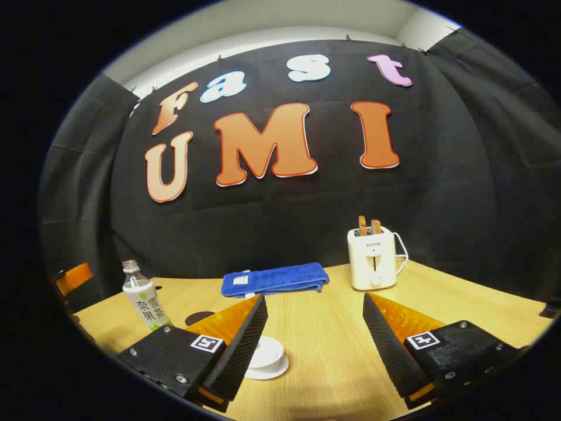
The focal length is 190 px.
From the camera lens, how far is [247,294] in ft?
1.75

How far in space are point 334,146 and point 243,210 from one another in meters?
0.43

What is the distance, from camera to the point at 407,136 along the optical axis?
0.58 m

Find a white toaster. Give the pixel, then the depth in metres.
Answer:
(372, 257), 0.411 metres

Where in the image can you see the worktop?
[461, 298]

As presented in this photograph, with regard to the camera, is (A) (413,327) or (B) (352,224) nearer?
(A) (413,327)

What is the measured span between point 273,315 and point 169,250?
0.59m

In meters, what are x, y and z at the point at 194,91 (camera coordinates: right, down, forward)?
(-0.489, -0.705, 0.721)

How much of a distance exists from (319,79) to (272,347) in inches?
38.43

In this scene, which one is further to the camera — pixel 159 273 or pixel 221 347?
pixel 159 273

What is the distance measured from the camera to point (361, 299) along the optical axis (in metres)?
0.38

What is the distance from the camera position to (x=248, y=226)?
0.70 meters

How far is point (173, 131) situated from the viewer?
2.335 ft

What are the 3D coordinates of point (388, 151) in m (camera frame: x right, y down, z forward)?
(0.409, -0.267, 0.607)

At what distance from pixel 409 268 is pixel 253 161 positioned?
697mm

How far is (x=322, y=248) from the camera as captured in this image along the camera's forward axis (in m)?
0.69

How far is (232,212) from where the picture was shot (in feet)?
2.31

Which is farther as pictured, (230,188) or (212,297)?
(230,188)

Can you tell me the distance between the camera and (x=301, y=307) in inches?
16.26

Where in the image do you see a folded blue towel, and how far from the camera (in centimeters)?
[274, 279], 60.4 centimeters
